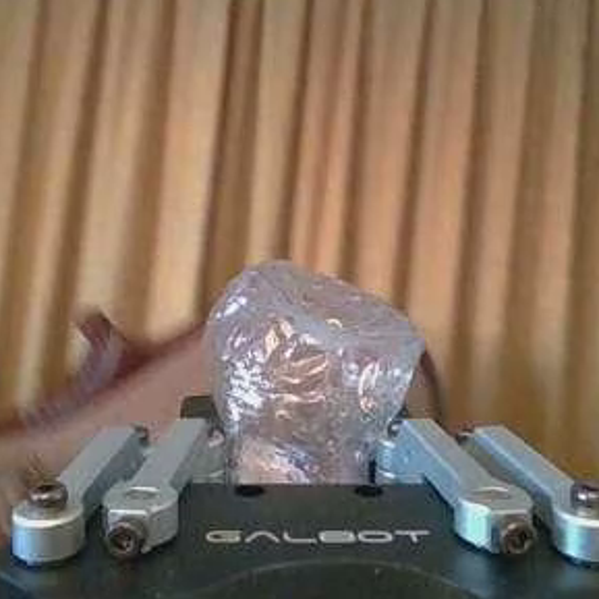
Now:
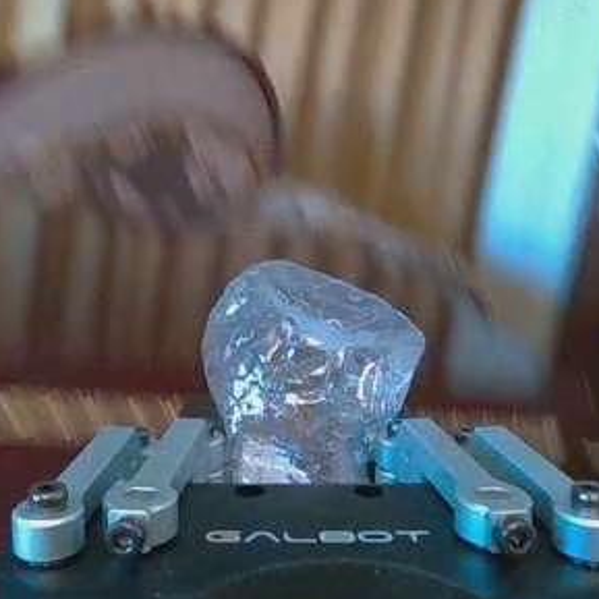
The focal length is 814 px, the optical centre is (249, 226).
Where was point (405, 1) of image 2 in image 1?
[560, 243]
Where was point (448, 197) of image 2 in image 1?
out of view
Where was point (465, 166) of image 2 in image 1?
out of view
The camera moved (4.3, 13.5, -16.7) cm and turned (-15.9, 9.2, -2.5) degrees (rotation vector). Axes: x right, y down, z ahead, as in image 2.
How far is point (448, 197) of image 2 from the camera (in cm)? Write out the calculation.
Match in image 1: out of view, so can't triangulate
Depth by eye ≈ 287.8 cm
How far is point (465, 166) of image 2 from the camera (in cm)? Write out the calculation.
Match in image 1: out of view, so can't triangulate
Depth by eye ≈ 286.7 cm
